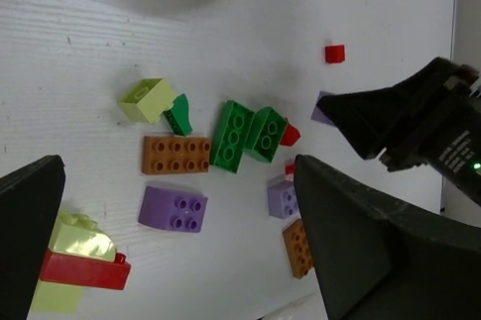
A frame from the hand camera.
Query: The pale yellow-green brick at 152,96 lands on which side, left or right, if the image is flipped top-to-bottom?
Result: Left
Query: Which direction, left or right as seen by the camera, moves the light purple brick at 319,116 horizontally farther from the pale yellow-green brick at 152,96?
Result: Right
